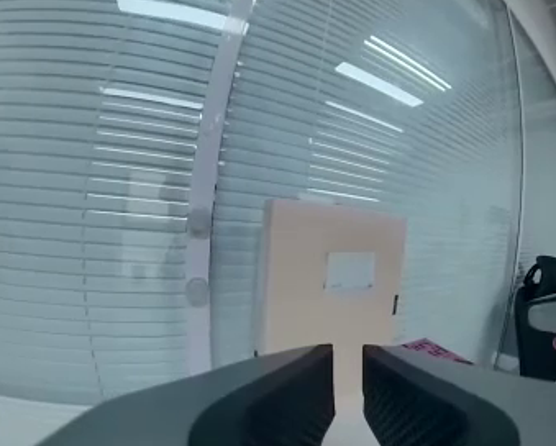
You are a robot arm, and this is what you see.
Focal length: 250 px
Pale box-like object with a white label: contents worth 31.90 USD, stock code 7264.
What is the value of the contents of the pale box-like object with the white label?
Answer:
Its contents are worth 31.90 USD.
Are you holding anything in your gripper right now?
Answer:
No, the jaws are apart with nothing gripped between them.
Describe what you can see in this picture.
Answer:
A pale, upright box-like object with a white label stands beyond two dark gripper jaws, in front of a glass partition with horizontal blinds, with a pink and dark item and part of a black chair-like object to the right.
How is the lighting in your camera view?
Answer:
The scene is brightly lit, with ceiling lights reflecting in the glass.
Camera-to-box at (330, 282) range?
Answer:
13.5 inches.
